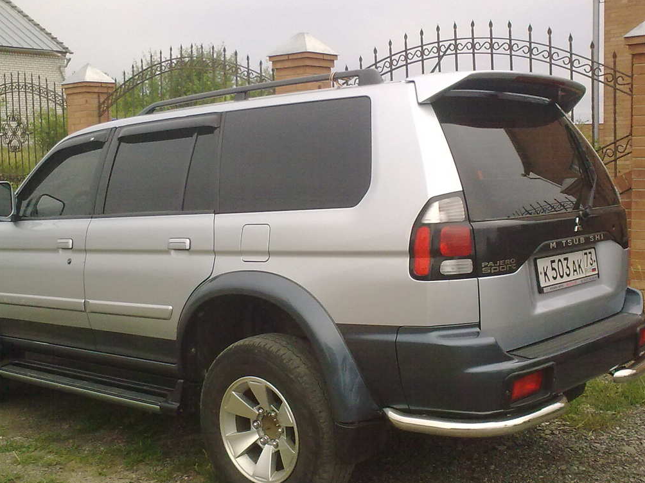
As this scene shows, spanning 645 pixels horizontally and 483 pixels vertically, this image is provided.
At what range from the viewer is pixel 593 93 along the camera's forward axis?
7.90m

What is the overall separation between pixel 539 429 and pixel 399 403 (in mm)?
1747

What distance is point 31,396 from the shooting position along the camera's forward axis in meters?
5.68

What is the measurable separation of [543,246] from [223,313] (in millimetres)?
1523

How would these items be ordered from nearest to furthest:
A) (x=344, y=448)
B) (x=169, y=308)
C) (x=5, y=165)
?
(x=344, y=448) < (x=169, y=308) < (x=5, y=165)

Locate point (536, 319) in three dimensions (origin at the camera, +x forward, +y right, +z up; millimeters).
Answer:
(3384, 860, -316)

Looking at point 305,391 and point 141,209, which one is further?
point 141,209

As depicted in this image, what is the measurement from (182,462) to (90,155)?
181 centimetres

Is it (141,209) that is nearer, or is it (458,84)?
(458,84)

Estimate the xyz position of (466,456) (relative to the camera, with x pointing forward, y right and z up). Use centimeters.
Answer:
(432, 74, -111)

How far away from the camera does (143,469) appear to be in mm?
4265

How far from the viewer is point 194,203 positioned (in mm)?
4044

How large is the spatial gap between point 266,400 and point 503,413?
1017 millimetres

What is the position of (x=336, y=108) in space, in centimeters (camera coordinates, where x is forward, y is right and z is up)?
(360, 6, 58)

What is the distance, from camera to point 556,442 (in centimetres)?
451

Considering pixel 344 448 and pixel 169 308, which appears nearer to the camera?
pixel 344 448

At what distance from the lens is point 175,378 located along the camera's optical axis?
416 cm

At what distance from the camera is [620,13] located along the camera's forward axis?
17.6 meters

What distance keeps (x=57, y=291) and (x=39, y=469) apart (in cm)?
97

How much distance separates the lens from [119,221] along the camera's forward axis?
14.2 ft

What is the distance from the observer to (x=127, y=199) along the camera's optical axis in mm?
4402

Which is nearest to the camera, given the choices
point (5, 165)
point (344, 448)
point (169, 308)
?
point (344, 448)

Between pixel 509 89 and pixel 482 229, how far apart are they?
82 centimetres
